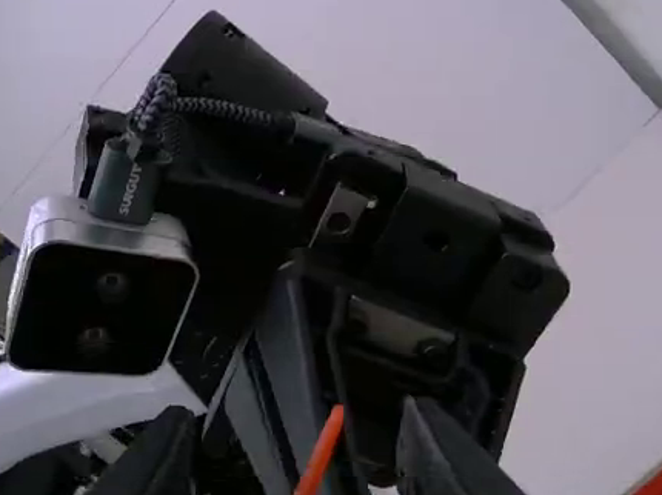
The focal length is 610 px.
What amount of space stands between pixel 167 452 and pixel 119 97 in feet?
2.590

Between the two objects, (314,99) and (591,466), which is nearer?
(314,99)

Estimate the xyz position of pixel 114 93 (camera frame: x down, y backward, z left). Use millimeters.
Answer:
(-208, -784, 290)

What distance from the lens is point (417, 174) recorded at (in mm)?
157

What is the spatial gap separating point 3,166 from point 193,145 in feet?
2.377

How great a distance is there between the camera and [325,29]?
0.791 meters

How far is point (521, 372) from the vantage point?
0.154 metres

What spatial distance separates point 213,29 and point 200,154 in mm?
51

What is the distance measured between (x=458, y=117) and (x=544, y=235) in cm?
72.3

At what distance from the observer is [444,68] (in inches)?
32.51

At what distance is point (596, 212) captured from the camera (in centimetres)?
83.8

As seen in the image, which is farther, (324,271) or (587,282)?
(587,282)

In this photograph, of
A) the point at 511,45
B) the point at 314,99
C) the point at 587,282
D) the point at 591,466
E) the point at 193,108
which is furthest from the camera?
the point at 511,45

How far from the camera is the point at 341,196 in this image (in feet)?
0.516

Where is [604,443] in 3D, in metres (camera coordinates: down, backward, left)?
(0.185, -0.594, -0.257)

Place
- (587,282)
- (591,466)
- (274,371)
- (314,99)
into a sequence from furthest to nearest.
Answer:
(587,282) > (591,466) > (314,99) > (274,371)

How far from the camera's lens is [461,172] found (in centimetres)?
87.4

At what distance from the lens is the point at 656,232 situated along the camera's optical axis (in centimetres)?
72.6

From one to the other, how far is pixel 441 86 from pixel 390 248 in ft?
2.381

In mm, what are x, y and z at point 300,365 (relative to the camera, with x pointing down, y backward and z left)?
(25, -132, 7)

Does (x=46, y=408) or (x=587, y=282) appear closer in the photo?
(x=46, y=408)

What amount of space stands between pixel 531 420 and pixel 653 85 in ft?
1.685

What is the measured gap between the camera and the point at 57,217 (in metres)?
0.141
